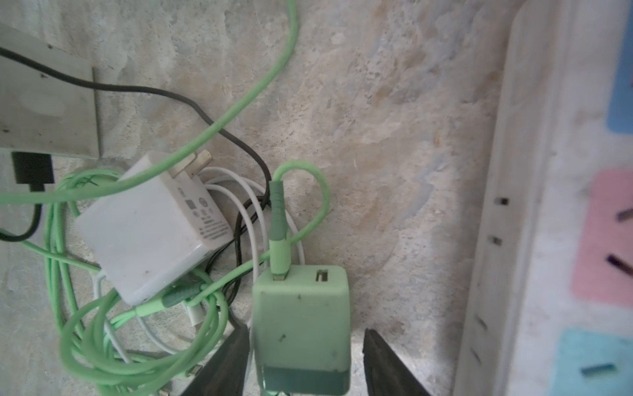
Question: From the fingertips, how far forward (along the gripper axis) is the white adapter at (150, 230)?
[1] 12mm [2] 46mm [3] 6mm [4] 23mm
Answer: 4

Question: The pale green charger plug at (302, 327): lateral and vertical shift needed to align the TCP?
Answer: 1mm to the left, 13mm up

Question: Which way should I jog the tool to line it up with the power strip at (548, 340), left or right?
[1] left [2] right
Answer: 2

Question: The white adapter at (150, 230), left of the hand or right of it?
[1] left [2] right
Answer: 1

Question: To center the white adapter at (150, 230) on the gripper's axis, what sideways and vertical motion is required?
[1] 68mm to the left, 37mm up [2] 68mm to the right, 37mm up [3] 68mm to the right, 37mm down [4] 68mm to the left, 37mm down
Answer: 1

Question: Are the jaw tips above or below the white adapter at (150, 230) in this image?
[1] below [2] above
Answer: 1

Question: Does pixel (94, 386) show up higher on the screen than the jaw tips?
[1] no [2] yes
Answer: 1

